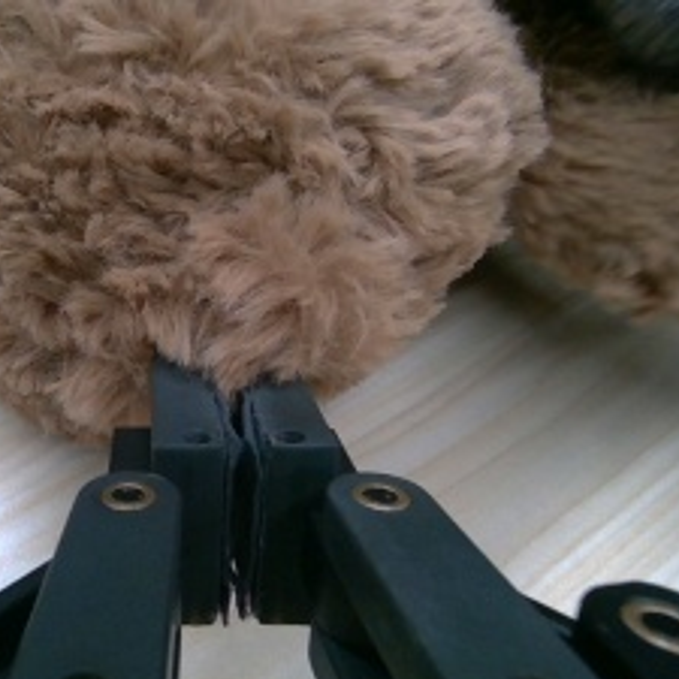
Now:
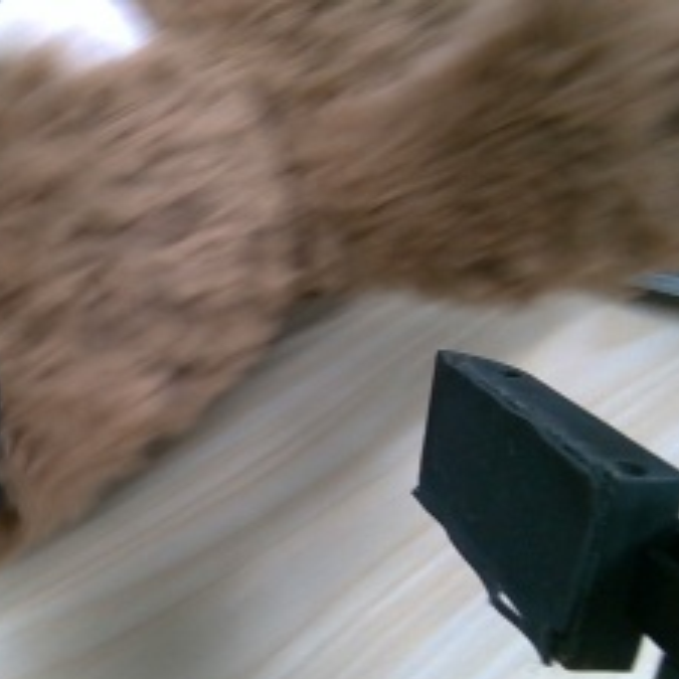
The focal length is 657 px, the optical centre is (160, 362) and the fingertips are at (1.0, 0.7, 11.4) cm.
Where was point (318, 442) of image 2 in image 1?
[459, 400]
